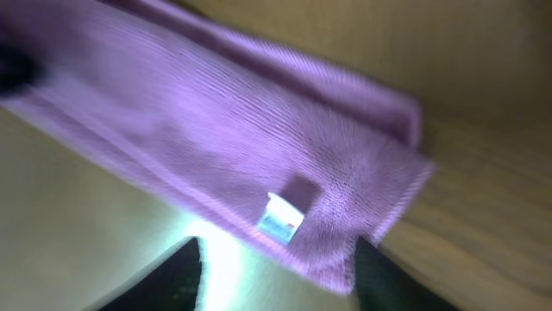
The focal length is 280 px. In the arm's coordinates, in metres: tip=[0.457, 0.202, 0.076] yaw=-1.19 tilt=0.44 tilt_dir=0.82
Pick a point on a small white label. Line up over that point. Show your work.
Small white label: at (280, 220)
Spot straight below the gripper: (299, 206)
Error right in the image ≈ -0.013 m
Error up in the image ≈ -0.010 m
Image right, in the arm's axes = (cos(yaw), sin(yaw)) = (cos(-1.19), sin(-1.19)) = (0.372, -0.928)
Image up, in the arm's axes = (-sin(yaw), cos(yaw)) = (0.928, 0.372)
Move = error right × image right + error up × image up = -0.013 × (0.372, -0.928) + (-0.010) × (0.928, 0.372) = (-0.014, 0.008) m
Target = tip + move = (0.457, 0.202) + (-0.014, 0.008) = (0.443, 0.210) m
Length of the move = √((-0.014)² + 0.008²) = 0.016 m
Lined up before the move (within 0.02 m)? 0.016 < 0.02, so yes
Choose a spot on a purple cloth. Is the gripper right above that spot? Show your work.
Purple cloth: at (216, 116)
Spot straight below the gripper: (299, 206)
Error right in the image ≈ -0.054 m
Error up in the image ≈ 0.057 m
Image right, in the arm's axes = (cos(yaw), sin(yaw)) = (cos(-1.19), sin(-1.19)) = (0.372, -0.928)
Image up, in the arm's axes = (-sin(yaw), cos(yaw)) = (0.928, 0.372)
Move = error right × image right + error up × image up = -0.054 × (0.372, -0.928) + 0.057 × (0.928, 0.372) = (0.033, 0.071) m
Target = tip + move = (0.457, 0.202) + (0.033, 0.071) = (0.490, 0.273) m
Length of the move = √(0.033² + 0.071²) = 0.078 m
Lined up (within 0.02 m)? 0.078 ≥ 0.02, so no
